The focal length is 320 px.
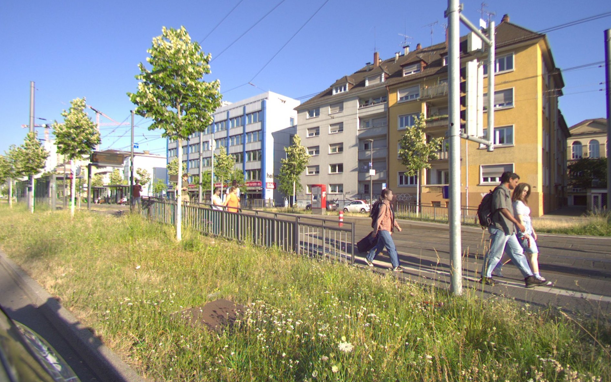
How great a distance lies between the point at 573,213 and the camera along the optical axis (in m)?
31.5

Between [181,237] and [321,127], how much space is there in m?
40.3

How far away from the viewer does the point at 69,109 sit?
14527mm

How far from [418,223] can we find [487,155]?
61.2 ft

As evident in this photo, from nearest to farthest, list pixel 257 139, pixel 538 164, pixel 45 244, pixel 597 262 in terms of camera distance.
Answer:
pixel 597 262
pixel 45 244
pixel 538 164
pixel 257 139

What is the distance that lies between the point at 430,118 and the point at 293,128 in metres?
30.9

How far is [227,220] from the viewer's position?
28.6ft

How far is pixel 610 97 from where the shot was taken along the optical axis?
13.5 meters

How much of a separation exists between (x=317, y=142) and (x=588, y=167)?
61098 mm

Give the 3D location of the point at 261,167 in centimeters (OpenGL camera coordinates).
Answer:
(-754, 389, -5481)

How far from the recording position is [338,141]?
4446 cm

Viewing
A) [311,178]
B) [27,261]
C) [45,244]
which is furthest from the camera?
[311,178]

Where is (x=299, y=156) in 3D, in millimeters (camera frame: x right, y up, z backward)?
(-455, 2621, -25401)

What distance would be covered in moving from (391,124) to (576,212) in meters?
20.4

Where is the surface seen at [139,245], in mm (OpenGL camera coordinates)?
(-4179, -1341, -8043)

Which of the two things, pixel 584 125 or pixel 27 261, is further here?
pixel 584 125

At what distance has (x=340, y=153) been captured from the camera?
145ft

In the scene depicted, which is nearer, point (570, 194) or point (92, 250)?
point (92, 250)

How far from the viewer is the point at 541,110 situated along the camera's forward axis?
2979 centimetres

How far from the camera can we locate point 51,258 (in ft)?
22.2

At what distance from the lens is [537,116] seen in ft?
91.6

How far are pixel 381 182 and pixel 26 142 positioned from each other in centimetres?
3467
